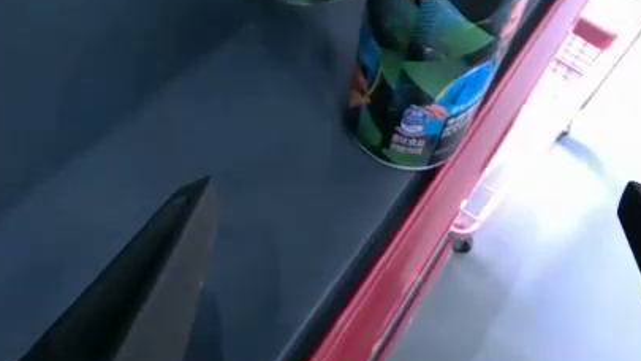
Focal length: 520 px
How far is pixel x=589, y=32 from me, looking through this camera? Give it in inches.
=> Depth: 27.3 in.
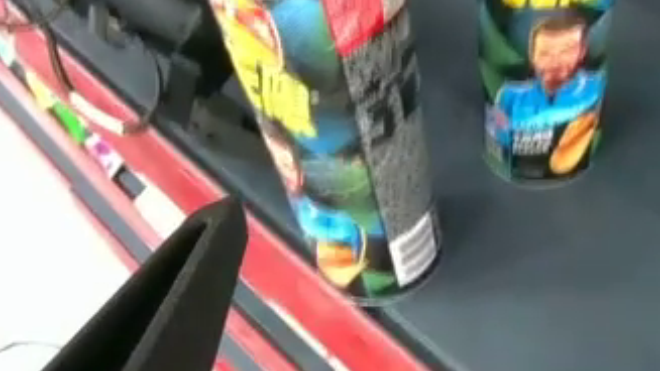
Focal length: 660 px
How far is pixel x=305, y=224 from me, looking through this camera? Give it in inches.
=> Depth: 11.5 in.
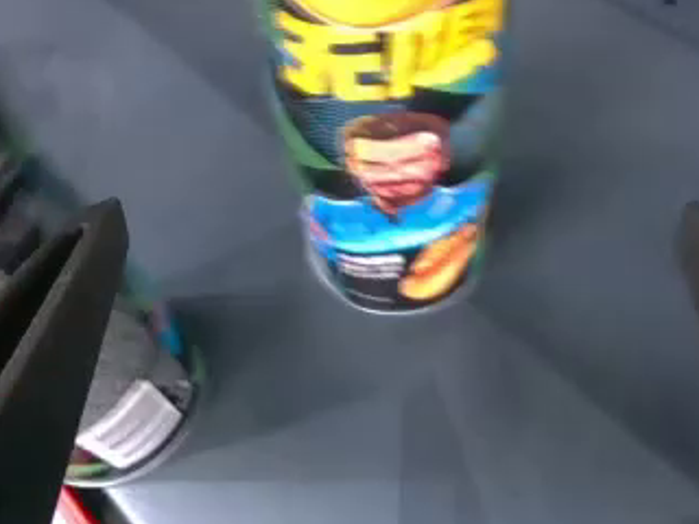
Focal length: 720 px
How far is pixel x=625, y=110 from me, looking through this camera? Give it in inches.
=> Depth: 11.2 in.
